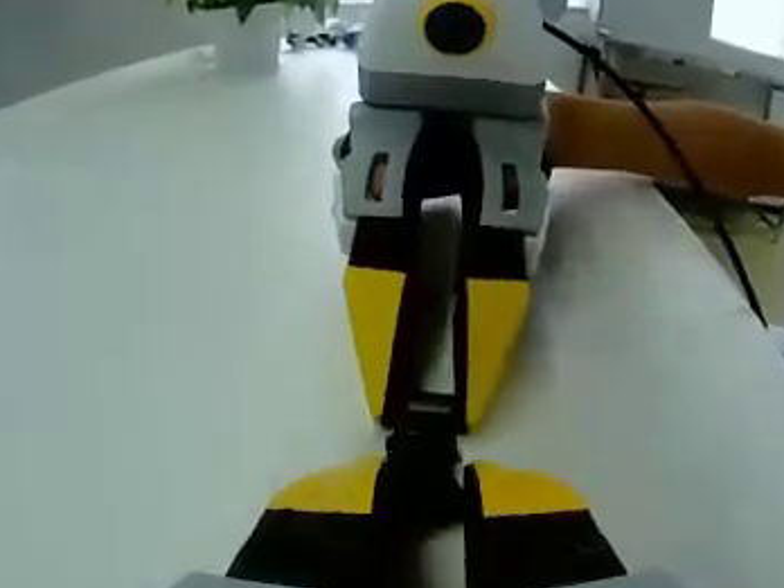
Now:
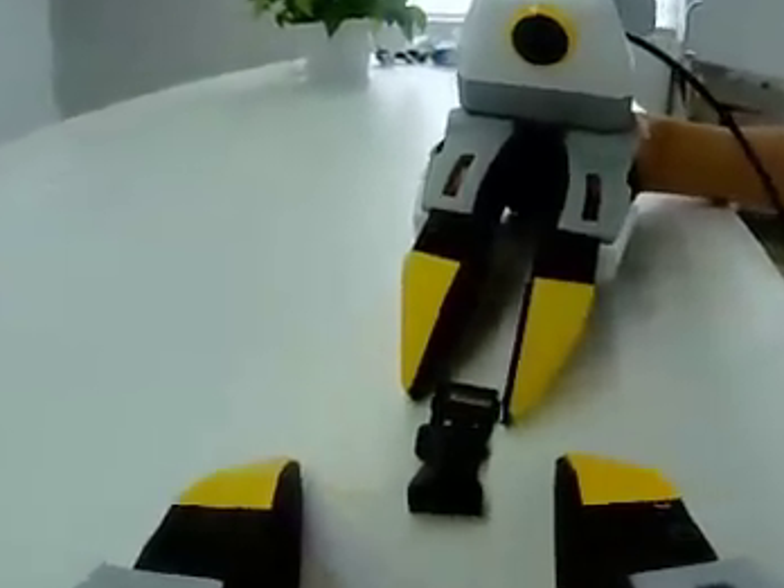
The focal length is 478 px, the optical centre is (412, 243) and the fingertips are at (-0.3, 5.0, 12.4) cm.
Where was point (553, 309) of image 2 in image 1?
[489, 311]
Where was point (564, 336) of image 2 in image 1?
[504, 339]
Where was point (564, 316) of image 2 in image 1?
[501, 317]
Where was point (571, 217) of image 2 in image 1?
[491, 211]
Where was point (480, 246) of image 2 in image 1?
[410, 251]
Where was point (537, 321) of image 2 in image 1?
[477, 325]
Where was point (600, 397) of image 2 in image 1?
[539, 399]
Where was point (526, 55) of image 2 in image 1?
[438, 44]
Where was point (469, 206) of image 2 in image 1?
[398, 210]
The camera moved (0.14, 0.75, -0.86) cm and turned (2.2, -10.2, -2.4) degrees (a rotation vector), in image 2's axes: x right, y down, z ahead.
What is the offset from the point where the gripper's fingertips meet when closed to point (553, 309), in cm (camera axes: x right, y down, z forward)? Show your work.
Match in image 1: (489, 311)
Lens distortion: small
Corrected for the turn = (489, 311) rotated by (-2.2, 10.2, 2.4) degrees = (577, 339)
Parallax in y = 339 - 309 = 30 px
Pixels from centre = 339 - 243 = 96 px
Depth = (focal length * move down - pixels from centre * move ahead) / parallax = (478 * 0.75 - 96 * (-0.86)) / 30 = (358.5 - (-82.56)) / 30 = 441.06 / 30 = 14.7 cm
Right of the camera ~ 4.5 cm
Down from the camera ~ 2.1 cm
Offset = (right, down, depth) - fingertips = (4.5, 2.1, 14.7) - (-0.3, 5.0, 12.4) = (4.8, -2.9, 2.3) cm
If I closed now, would that point be between the fingertips? no
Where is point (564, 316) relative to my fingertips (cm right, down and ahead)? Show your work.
Match in image 1: (501, 317)
Lens distortion: small
Corrected for the turn = (501, 317) rotated by (-2.2, 10.2, 2.4) degrees = (590, 346)
Parallax in y = 346 - 316 = 30 px
Pixels from centre = 346 - 243 = 103 px
Depth = (focal length * move down - pixels from centre * move ahead) / parallax = (478 * 0.75 - 103 * (-0.86)) / 30 = (358.5 - (-88.58)) / 30 = 447.08 / 30 = 14.9 cm
Right of the camera ~ 4.9 cm
Down from the camera ~ 2.4 cm
Offset = (right, down, depth) - fingertips = (4.9, 2.4, 14.9) - (-0.3, 5.0, 12.4) = (5.2, -2.6, 2.5) cm
If I closed now, would that point be between the fingertips? no
